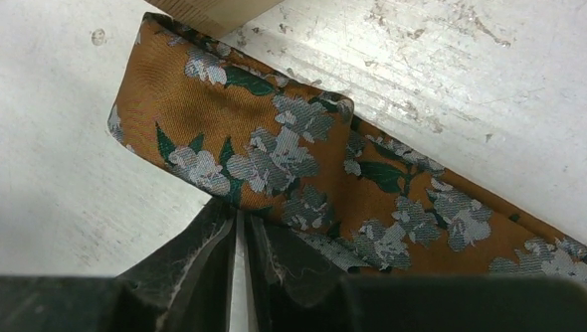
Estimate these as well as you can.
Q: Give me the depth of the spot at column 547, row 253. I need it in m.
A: 0.122 meters.
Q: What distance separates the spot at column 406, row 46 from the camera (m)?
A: 0.140 meters.
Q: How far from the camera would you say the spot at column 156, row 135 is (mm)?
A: 124 millimeters.
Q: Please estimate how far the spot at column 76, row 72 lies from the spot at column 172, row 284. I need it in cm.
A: 13.3 centimeters.
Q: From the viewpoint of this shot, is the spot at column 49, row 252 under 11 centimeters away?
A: No.
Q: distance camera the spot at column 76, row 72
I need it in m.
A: 0.169 meters.
